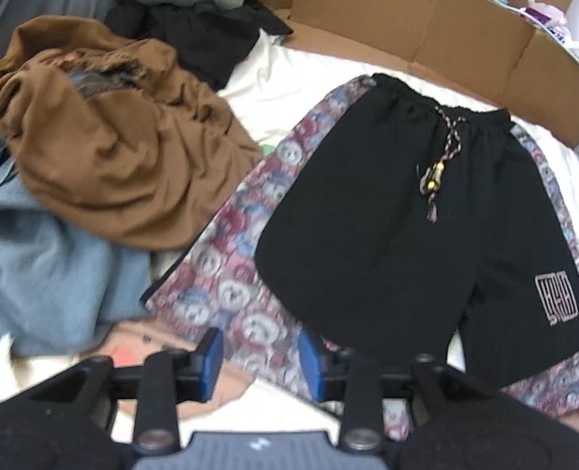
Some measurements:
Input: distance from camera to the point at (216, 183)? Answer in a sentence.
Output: I'd estimate 409 millimetres.
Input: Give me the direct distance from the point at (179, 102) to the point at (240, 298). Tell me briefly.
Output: Roughly 278 millimetres.
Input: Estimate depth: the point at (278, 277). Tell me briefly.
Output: 368 millimetres from the camera.
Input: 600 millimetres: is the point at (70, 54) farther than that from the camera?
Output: no
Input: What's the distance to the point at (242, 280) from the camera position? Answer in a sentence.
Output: It's about 364 millimetres away.
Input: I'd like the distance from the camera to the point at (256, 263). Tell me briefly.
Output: About 373 millimetres from the camera.
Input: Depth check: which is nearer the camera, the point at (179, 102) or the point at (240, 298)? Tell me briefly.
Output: The point at (240, 298).
